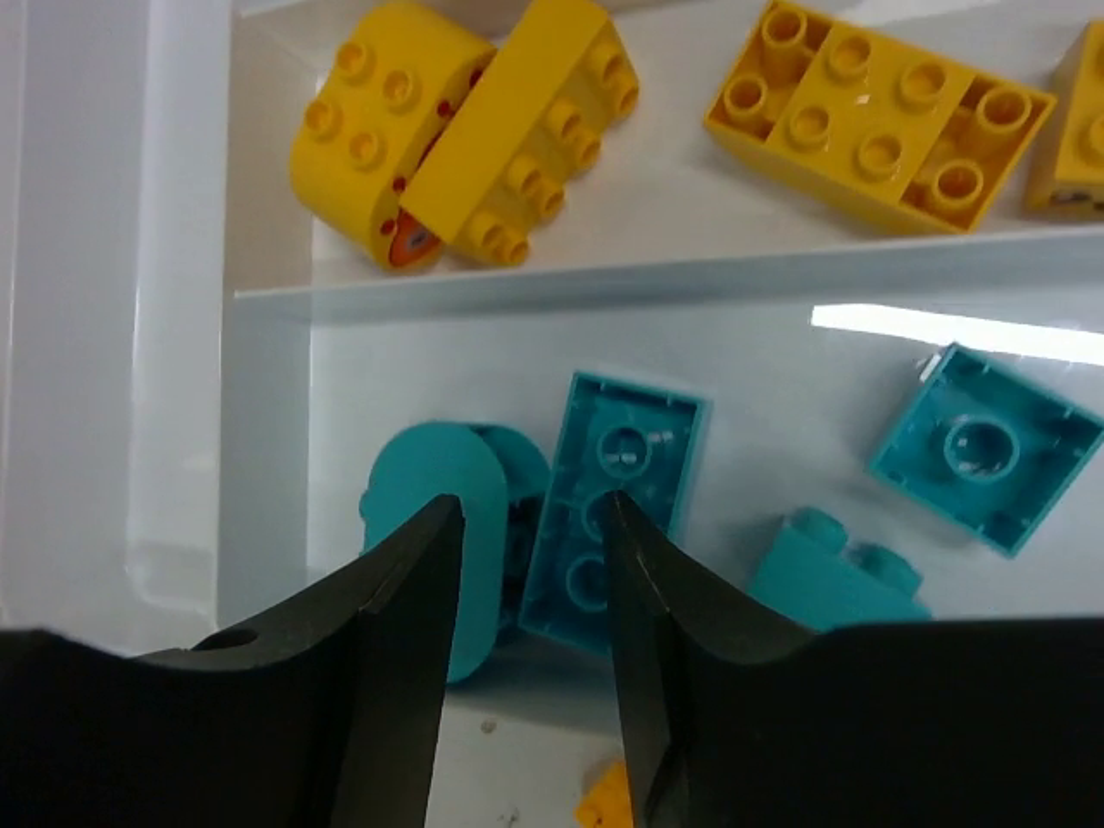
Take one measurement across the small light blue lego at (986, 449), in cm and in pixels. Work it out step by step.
Physical span ≈ 3.0 cm
Edges: (945, 517), (1028, 382)
Span in the image = √((1028 - 945)² + (517 - 382)²) = 158 px
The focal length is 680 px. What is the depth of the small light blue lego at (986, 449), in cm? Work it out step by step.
Distance = focal length · physical span / span in the image = 680 · 3.0 / 158 = 12.9 cm
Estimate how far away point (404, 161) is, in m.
0.16
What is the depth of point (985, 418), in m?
0.13
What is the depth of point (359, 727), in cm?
7.2
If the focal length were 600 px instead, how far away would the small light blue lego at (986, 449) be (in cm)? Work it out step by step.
Distance = focal length · physical span / span in the image = 600 · 3.0 / 158 = 11.4 cm
